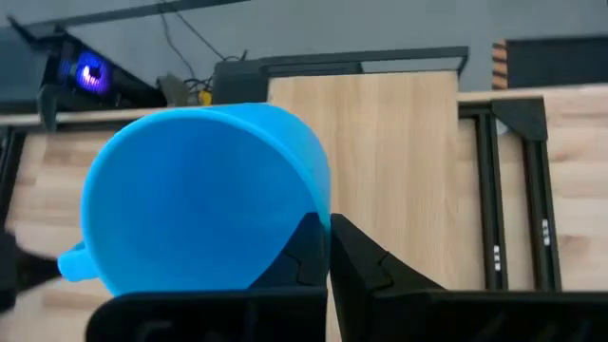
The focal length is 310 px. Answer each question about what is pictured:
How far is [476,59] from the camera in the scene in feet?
4.212

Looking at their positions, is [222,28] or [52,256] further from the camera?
[222,28]

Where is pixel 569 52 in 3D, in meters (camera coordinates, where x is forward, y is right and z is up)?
(1.203, 1.061, 0.477)

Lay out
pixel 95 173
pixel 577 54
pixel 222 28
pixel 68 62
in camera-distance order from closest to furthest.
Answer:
pixel 95 173, pixel 68 62, pixel 577 54, pixel 222 28

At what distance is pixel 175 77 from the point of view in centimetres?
138.5

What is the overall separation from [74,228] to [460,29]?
1534mm

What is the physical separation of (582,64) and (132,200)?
5.354 feet

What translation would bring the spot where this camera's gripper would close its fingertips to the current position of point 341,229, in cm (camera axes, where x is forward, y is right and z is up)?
(-1.8, 0.1, 0.2)

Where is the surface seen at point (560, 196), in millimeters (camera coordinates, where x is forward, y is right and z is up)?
(388, 331, -30)

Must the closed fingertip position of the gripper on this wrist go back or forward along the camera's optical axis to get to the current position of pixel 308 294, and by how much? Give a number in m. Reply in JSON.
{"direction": "back", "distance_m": 0.073}

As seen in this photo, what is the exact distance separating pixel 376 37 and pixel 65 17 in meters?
1.955

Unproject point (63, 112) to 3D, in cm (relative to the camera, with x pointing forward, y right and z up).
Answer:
(61.2, -48.1, 12.2)

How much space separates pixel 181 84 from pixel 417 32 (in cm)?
110.1

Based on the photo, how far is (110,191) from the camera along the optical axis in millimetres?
109

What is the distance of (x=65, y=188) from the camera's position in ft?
1.915

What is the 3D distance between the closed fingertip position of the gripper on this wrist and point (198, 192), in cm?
7.6

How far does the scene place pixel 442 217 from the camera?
283mm

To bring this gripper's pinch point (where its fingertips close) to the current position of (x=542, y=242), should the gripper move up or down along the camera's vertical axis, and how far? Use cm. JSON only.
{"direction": "down", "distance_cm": 6.6}

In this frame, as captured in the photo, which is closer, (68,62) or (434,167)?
(434,167)

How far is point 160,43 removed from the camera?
1729 mm

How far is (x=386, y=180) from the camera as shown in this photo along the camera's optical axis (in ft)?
0.987

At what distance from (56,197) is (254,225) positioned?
2.024 ft

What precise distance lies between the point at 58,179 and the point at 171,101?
85.4 centimetres

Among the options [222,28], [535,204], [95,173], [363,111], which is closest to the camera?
[95,173]

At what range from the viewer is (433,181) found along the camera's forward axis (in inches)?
11.44

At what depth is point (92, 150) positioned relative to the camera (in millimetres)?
588

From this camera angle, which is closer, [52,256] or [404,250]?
[404,250]
